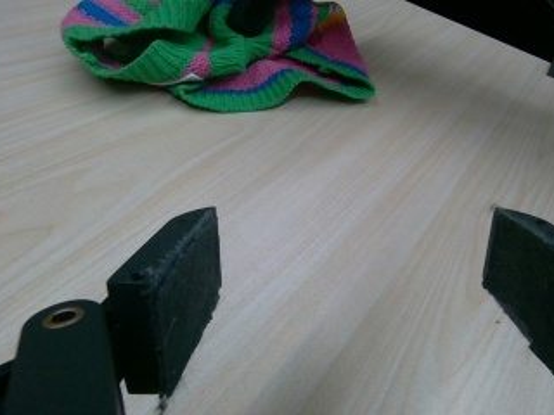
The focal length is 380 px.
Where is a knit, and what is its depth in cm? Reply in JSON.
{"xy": [165, 44], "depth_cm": 22.6}
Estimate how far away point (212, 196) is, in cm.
19.3
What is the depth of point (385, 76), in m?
0.31
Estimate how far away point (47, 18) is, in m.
0.28
